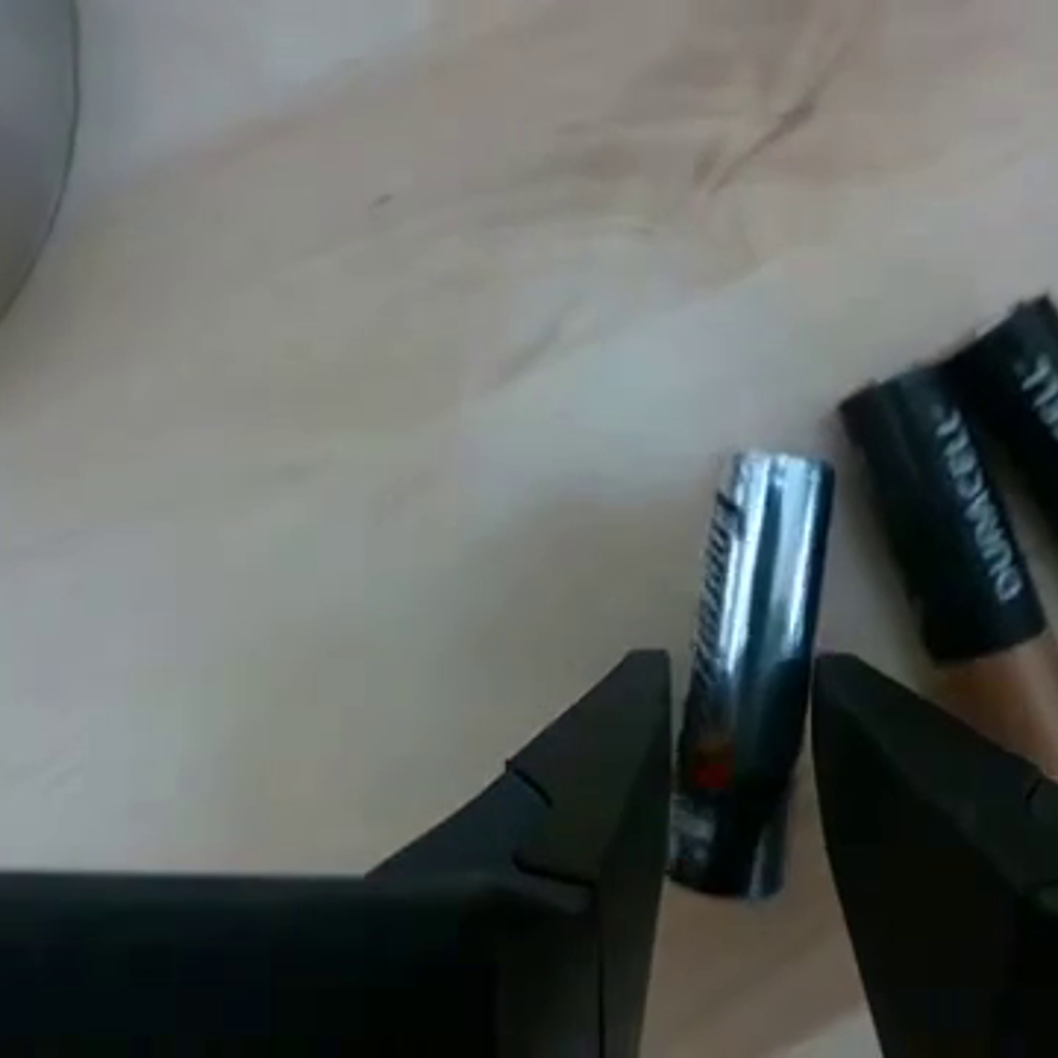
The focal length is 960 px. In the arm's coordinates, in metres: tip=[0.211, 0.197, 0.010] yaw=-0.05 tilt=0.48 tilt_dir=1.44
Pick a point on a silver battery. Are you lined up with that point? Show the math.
Silver battery: pixel (753, 662)
Spot straight below the gripper: (743, 705)
Offset right in the picture ≈ 0.001 m
Offset up in the picture ≈ 0.004 m
Picture right, in the arm's axes = (cos(yaw), sin(yaw)) = (cos(-0.05), sin(-0.05)) = (0.999, -0.050)
Picture up, in the arm's axes = (-sin(yaw), cos(yaw)) = (0.050, 0.999)
Move = offset right × picture right + offset up × picture up = 0.001 × (0.999, -0.050) + 0.004 × (0.050, 0.999) = (0.001, 0.004) m
New position = tip + move = (0.211, 0.197) + (0.001, 0.004) = (0.212, 0.201) m
Length of the move = √(0.001² + 0.004²) = 0.004 m
Lined up (within 0.02 m)? 0.004 < 0.02, so yes
